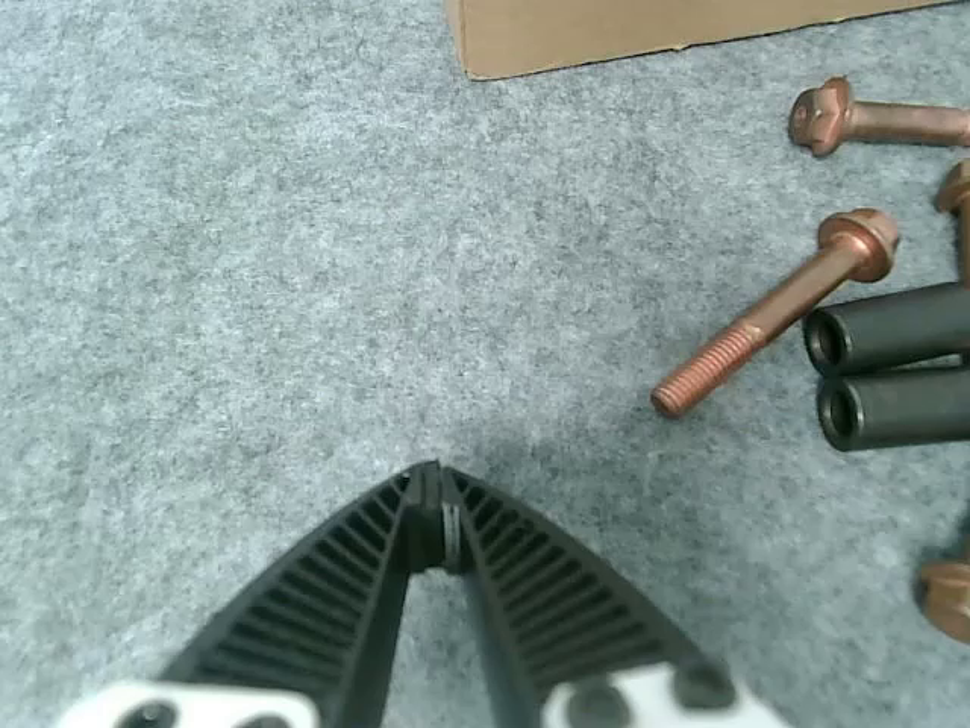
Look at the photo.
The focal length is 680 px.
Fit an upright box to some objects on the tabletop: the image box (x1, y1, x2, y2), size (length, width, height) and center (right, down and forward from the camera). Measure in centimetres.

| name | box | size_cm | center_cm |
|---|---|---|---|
| copper flange bolt | [650, 208, 899, 417] | [7.3, 1.9, 1.7] | [7.1, -1.0, 17.0] |

